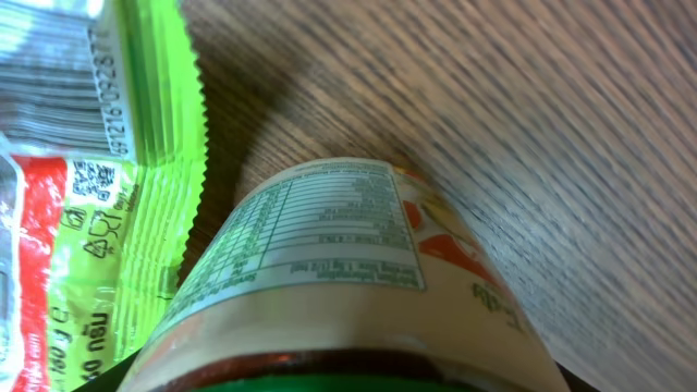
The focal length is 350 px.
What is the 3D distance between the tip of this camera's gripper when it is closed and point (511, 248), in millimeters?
52

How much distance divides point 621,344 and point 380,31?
0.12 meters

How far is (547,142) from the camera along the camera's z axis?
0.292 ft

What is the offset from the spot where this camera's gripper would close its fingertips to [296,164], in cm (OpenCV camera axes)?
(-1.2, -4.3, -0.3)

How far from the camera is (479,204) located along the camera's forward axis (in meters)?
0.10

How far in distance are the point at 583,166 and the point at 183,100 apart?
0.315ft

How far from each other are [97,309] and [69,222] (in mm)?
24

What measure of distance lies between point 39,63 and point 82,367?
0.08 meters

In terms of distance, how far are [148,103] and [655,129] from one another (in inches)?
4.54

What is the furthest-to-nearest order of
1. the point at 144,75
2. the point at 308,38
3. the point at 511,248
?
the point at 511,248
the point at 308,38
the point at 144,75

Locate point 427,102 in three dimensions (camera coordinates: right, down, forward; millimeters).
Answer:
(20, -22, 85)

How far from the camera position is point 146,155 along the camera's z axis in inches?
2.80

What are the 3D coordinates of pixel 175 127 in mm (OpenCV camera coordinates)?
(-32, -13, 67)

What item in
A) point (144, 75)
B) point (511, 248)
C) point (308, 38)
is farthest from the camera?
point (511, 248)

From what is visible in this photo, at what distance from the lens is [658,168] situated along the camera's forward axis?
0.09 metres

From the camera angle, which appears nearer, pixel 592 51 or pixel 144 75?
pixel 144 75

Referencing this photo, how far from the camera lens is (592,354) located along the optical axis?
4.62 inches

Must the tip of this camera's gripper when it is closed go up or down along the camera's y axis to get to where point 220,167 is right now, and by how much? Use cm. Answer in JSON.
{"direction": "up", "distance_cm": 4.2}

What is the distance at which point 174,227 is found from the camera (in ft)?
0.27

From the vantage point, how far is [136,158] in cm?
7.1

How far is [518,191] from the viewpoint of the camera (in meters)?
0.09

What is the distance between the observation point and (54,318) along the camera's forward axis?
0.09m

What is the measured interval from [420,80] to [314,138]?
2.9cm

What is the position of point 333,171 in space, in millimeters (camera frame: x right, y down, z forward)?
(-3, -6, 87)

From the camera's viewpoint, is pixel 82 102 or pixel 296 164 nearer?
pixel 82 102

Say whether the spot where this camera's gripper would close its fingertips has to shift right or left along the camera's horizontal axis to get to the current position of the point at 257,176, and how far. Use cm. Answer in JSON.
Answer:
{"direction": "left", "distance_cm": 2.3}

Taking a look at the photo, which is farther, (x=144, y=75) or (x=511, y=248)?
(x=511, y=248)
